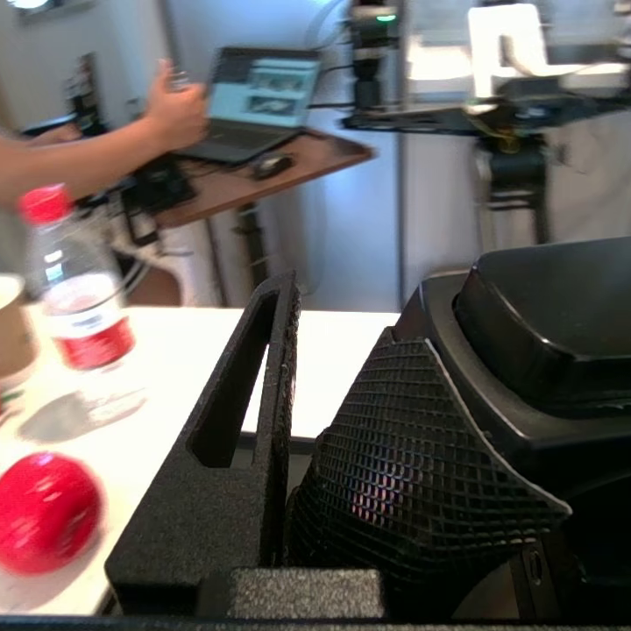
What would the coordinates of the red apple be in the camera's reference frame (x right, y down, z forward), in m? (-0.195, 0.122, 0.372)
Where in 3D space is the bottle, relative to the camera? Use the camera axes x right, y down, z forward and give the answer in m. (-0.209, -0.036, 0.454)
